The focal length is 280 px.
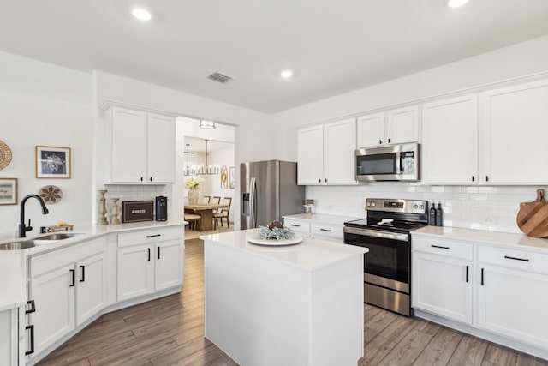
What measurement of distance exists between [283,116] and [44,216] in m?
4.34

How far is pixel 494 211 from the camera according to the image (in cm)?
287

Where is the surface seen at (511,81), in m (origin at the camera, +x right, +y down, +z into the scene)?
(2.15, -0.92, 2.53)

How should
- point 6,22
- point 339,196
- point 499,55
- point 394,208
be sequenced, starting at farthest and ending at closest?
point 339,196 > point 394,208 > point 499,55 > point 6,22

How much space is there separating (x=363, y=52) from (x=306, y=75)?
798 mm

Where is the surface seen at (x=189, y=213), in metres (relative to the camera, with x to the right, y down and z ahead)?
(-2.82, 1.00, 9.36)

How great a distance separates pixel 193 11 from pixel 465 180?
9.68 ft

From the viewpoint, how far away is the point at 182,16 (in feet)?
7.47

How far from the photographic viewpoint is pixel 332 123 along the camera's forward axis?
4016mm

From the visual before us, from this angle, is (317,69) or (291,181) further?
(291,181)

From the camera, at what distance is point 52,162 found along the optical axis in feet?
15.0

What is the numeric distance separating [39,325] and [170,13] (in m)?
2.63

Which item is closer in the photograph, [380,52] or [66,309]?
[66,309]

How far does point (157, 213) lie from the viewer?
11.8 feet

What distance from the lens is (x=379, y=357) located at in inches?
88.5

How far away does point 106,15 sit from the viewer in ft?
7.41

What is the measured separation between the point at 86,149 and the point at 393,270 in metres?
5.19

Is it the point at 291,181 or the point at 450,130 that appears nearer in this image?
the point at 450,130

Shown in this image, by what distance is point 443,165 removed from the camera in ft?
9.73

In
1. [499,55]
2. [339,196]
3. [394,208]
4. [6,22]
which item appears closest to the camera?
[6,22]

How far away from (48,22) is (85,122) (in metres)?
2.89

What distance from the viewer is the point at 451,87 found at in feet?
10.2

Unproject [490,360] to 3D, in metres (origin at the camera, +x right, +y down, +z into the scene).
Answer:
(1.71, 1.41, 2.22)
